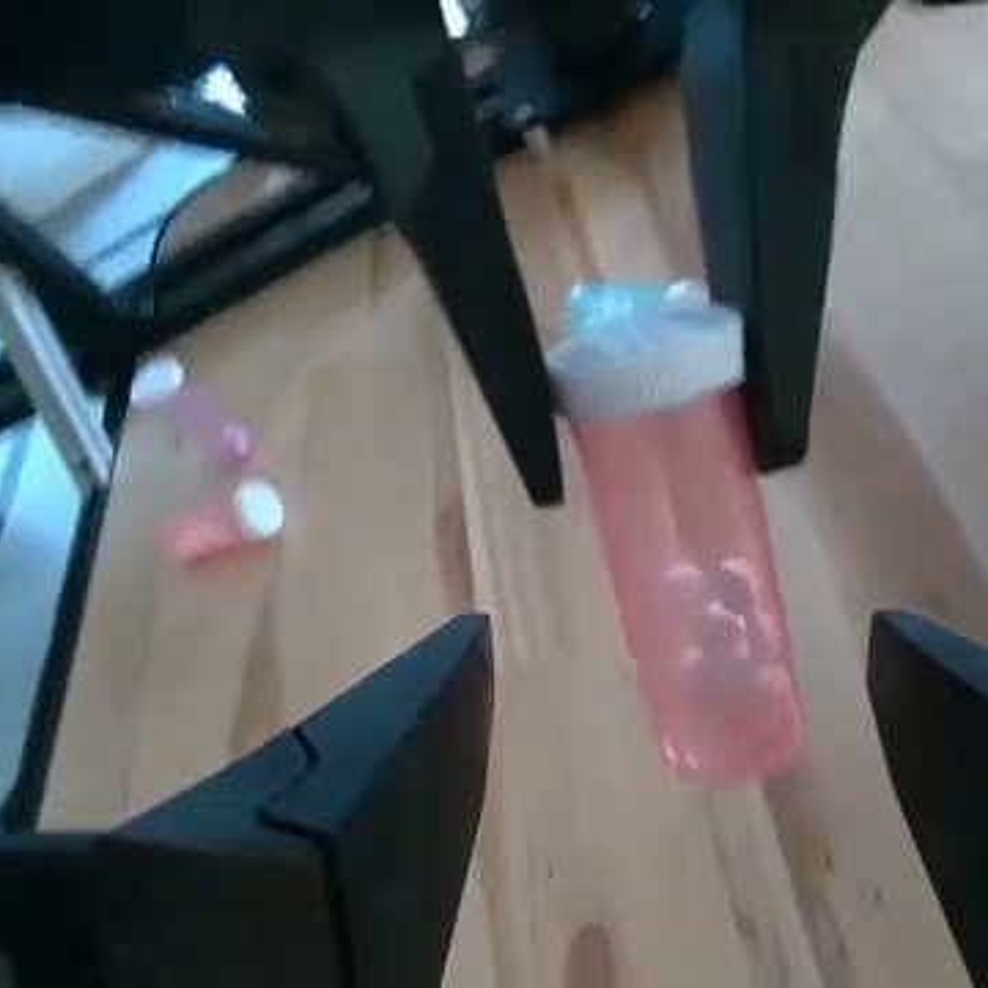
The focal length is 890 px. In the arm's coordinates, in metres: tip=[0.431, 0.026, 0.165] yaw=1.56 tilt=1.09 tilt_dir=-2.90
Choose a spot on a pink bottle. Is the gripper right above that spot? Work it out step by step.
Pink bottle: pixel (681, 561)
Going straight down, the gripper lands at: (723, 683)
Offset right in the image: about -0.001 m
Offset up in the image: about 0.012 m
Image right, in the arm's axes = (cos(yaw), sin(yaw)) = (cos(1.56), sin(1.56)) = (0.011, 1.000)
Image up, in the arm's axes = (-sin(yaw), cos(yaw)) = (-1.000, 0.011)
Move = offset right * image right + offset up * image up = -0.001 * (0.011, 1.000) + 0.012 * (-1.000, 0.011) = (-0.012, -0.001) m
Goal = tip + move = (0.431, 0.026) + (-0.012, -0.001) = (0.419, 0.025) m
Length of the move = sqrt((-0.012)^2 + (-0.001)^2) = 0.012 m
Lined up (within 0.02 m)? 0.012 < 0.02, so yes
